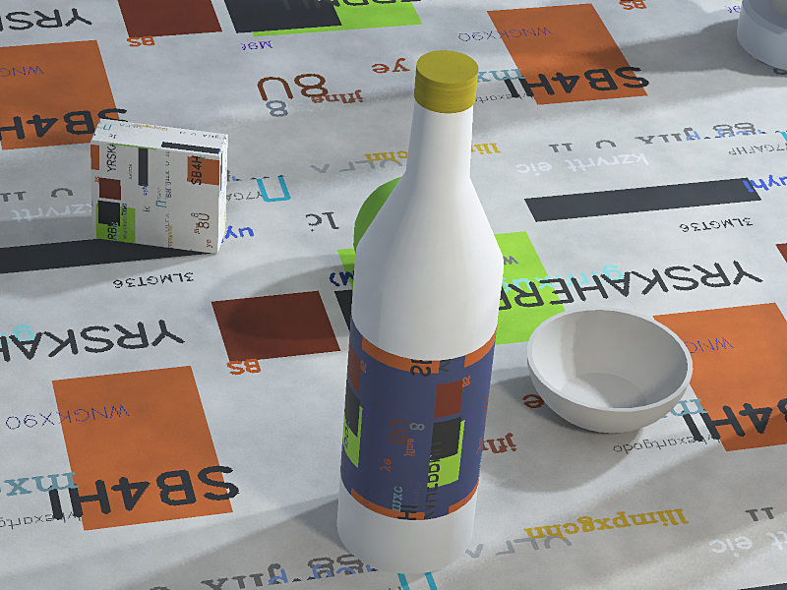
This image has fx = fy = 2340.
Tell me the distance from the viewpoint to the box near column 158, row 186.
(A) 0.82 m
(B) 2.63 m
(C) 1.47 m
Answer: C
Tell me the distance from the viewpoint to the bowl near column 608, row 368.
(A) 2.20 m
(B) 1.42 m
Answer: B
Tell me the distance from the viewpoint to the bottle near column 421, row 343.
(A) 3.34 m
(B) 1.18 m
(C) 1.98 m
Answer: B
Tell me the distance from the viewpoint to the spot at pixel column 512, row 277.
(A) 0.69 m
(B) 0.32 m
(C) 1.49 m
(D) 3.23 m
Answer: C
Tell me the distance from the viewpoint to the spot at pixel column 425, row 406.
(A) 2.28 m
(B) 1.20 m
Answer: B
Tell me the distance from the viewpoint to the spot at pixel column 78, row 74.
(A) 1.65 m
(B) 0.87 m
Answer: A
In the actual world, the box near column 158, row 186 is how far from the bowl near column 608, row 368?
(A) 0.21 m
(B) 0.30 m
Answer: B
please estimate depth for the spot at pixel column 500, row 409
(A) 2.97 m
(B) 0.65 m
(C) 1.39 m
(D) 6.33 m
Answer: C
